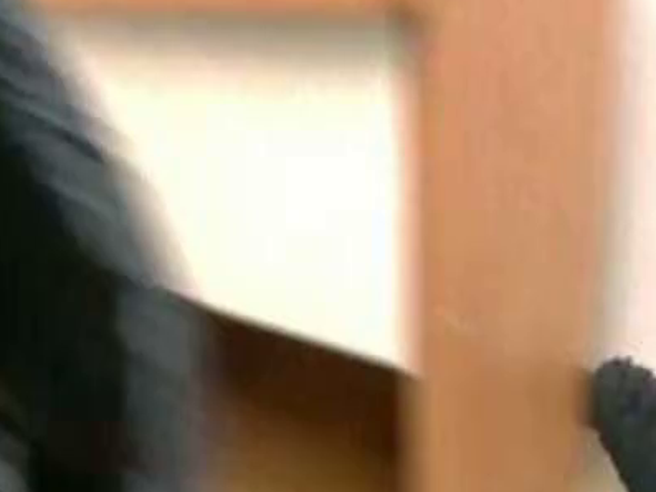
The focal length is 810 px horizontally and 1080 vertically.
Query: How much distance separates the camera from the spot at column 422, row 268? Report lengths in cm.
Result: About 41.5 cm from the camera.
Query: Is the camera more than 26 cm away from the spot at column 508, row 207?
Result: Yes
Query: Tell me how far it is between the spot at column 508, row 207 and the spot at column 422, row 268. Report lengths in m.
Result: About 0.084 m.
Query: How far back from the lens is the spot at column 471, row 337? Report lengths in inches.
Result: Depth: 18.4 in.
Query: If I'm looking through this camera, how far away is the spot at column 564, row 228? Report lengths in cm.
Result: Its depth is about 56.1 cm.
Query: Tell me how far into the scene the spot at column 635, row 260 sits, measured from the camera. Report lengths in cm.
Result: Close to 77.9 cm.
